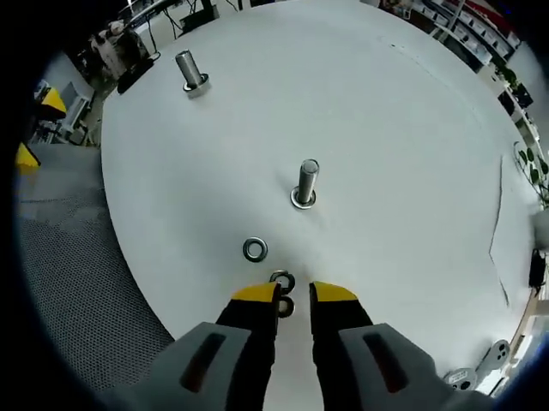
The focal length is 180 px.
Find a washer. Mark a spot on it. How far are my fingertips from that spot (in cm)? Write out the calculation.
Where the fingertips would meet: pixel (302, 277), depth ≈ 12.8 cm
Washer: pixel (254, 240), depth ≈ 13.8 cm
Forward = object depth − fingertip depth = 13.8 − 12.8 = 1.0 cm
Right of the fingertips ≈ -3.7 cm
Down from the fingertips ≈ -2.7 cm
Straight-line distance = √(forward² + right² + down²) = √(1.0² + (-3.7)² + (-2.7)²) = 4.7 cm
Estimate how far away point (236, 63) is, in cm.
20.1
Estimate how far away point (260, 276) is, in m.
0.13
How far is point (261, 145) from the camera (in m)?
0.16
